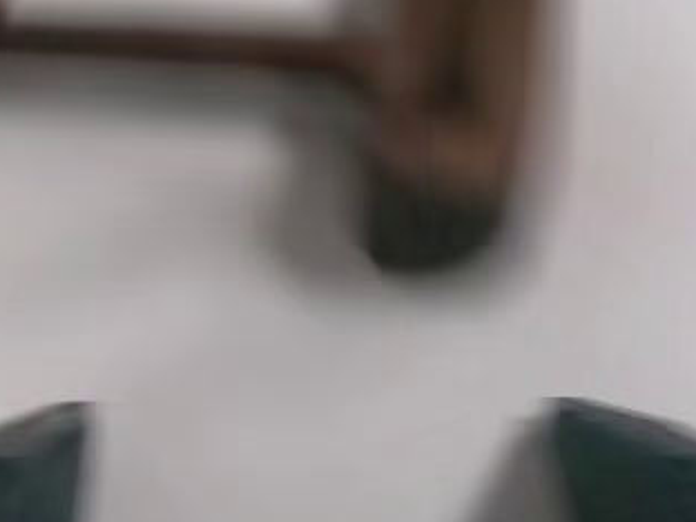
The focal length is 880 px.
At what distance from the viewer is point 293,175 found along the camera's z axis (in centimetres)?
12.7

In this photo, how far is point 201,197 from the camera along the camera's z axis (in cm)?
12.4

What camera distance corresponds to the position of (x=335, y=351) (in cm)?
11.0

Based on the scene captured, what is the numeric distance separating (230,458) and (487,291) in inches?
1.55

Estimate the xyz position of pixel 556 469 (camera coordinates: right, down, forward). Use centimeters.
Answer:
(2.3, 2.3, 10.0)

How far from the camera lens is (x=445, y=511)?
0.098 m

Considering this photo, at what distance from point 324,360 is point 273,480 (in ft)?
0.057

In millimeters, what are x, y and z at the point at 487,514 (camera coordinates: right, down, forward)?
(15, 28, 98)

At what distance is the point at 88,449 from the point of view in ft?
0.317

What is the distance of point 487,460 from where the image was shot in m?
0.102

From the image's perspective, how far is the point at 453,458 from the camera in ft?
0.334

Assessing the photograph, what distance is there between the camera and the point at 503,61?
0.114m

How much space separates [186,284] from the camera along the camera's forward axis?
11.5 cm

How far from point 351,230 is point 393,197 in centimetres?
1.5

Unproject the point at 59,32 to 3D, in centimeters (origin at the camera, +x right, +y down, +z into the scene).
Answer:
(-4.4, -3.5, 13.4)

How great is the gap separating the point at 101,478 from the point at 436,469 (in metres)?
0.038
